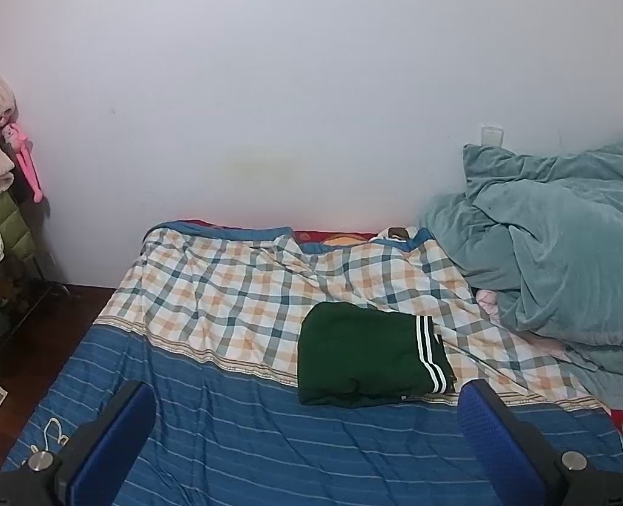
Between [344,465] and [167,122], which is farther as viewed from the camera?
[167,122]

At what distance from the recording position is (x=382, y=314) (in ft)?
3.186

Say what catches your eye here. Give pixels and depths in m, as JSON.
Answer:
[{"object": "blue striped cover", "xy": [302, 499], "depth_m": 0.625}, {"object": "dark green garment", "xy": [365, 362], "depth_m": 0.848}]

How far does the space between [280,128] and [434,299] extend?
0.772 metres

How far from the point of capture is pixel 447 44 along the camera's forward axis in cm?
100.4

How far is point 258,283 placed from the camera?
1198 mm

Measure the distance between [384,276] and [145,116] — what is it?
1069 millimetres

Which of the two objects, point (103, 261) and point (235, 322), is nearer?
point (235, 322)

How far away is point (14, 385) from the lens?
127.4 centimetres

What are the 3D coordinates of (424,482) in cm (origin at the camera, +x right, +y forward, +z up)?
(23.6, 63.5, -46.9)

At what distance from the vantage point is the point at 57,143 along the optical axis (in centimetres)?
135.2

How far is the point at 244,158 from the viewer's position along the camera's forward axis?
1337mm

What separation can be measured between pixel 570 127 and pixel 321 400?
1.250m

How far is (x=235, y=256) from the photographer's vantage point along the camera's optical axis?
1320 millimetres

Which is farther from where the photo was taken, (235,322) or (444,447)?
(235,322)

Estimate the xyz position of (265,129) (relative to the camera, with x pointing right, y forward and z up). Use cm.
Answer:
(-16.2, 126.7, 44.0)

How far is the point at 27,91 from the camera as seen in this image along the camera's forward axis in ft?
3.970

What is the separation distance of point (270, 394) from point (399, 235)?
71.9 centimetres
